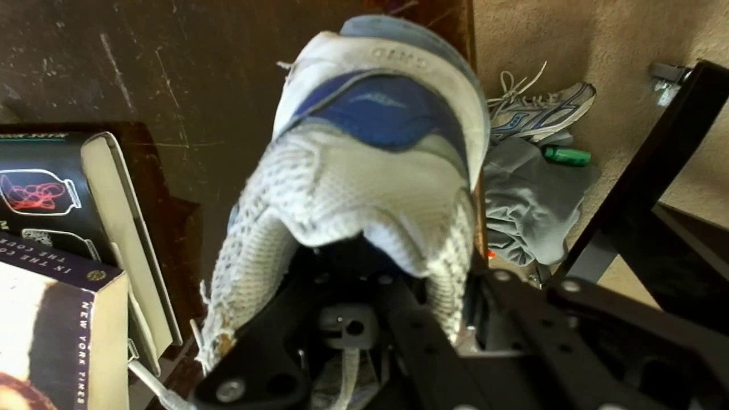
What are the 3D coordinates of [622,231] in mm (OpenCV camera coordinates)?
(508, 47, 834)

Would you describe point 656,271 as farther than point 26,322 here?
Yes

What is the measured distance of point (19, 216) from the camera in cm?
21.9

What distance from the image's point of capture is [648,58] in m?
0.830

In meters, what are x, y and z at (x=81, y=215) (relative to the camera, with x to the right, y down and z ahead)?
(-0.145, 0.004, 0.212)

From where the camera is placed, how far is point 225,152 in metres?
0.216

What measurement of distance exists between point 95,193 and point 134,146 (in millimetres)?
31

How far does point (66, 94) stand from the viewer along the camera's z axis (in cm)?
21.5

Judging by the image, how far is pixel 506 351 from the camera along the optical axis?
102 millimetres

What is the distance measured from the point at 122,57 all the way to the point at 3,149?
7.7 cm

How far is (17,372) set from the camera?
22.0 centimetres

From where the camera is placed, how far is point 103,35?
20.0 centimetres

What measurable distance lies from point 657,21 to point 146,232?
957 mm

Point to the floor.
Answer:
(621, 28)

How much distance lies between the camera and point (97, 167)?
212 mm

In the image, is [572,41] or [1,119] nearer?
[1,119]

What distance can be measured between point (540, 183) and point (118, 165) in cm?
81.1

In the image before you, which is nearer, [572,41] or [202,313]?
[202,313]
